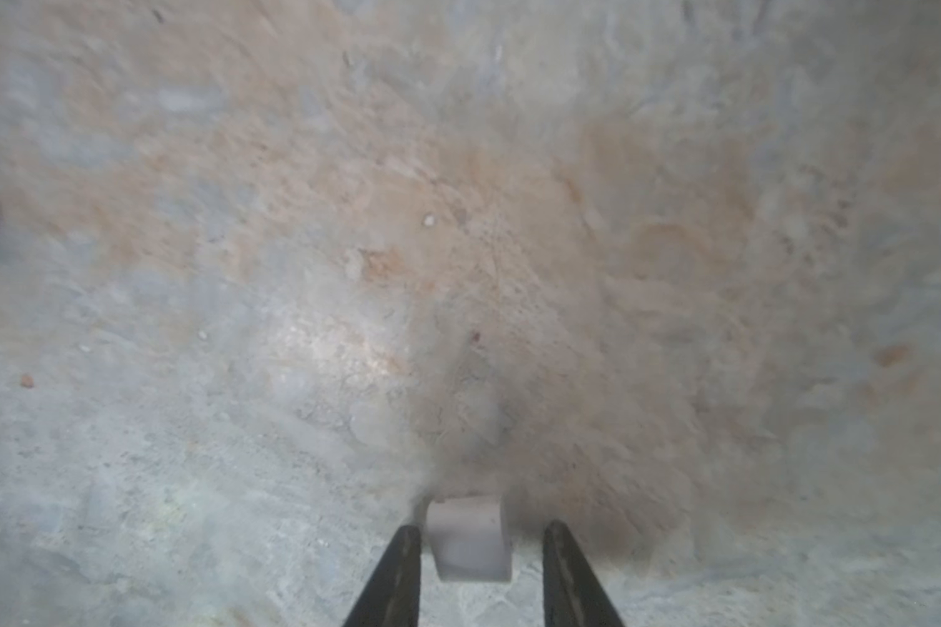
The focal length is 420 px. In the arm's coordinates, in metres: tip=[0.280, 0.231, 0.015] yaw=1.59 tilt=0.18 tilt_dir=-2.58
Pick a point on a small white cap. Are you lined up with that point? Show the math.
Small white cap: pixel (469, 538)
Going straight down, the gripper lands at: (484, 541)
Offset right in the picture ≈ -0.003 m
Offset up in the picture ≈ 0.004 m
Picture right, in the arm's axes = (cos(yaw), sin(yaw)) = (cos(1.59), sin(1.59)) = (-0.019, 1.000)
Picture up, in the arm's axes = (-sin(yaw), cos(yaw)) = (-1.000, -0.019)
Move = offset right × picture right + offset up × picture up = -0.003 × (-0.019, 1.000) + 0.004 × (-1.000, -0.019) = (-0.004, -0.003) m
Goal = tip + move = (0.280, 0.231) + (-0.004, -0.003) = (0.276, 0.228) m
Distance to move = √((-0.004)² + (-0.003)²) = 0.005 m
Lined up (within 0.02 m)? 0.005 < 0.02, so yes
